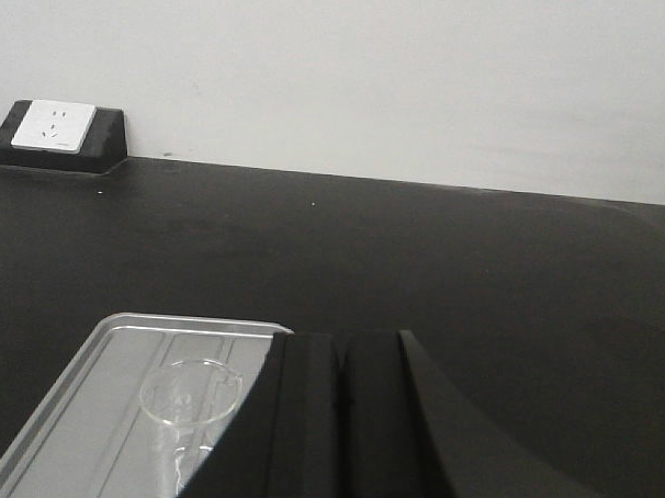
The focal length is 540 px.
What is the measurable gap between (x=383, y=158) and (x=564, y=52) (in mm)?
281

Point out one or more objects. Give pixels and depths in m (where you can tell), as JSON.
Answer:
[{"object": "socket", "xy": [55, 133], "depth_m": 0.729}, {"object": "small clear beaker", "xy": [190, 404]}, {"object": "silver tray", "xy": [87, 419], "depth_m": 0.334}]

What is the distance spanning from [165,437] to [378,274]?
278 mm

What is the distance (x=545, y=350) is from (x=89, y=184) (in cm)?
55.9

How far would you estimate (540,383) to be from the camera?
16.16 inches

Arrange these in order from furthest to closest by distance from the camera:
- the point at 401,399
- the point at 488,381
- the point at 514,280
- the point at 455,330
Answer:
the point at 514,280 → the point at 455,330 → the point at 488,381 → the point at 401,399

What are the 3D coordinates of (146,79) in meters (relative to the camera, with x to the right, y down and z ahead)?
(-0.259, -0.237, 0.758)

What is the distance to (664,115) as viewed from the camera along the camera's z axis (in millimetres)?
762

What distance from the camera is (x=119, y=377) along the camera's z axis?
36.9cm

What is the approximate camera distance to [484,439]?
78mm

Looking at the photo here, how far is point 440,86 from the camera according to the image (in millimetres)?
750

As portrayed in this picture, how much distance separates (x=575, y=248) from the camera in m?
0.643

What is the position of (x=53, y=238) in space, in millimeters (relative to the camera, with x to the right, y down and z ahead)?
(-277, -11, 548)

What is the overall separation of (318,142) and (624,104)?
433 millimetres

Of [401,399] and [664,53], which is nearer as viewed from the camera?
[401,399]

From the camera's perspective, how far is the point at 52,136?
72.6cm

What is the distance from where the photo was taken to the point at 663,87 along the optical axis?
74.4 centimetres

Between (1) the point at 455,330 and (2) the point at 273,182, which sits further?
(2) the point at 273,182
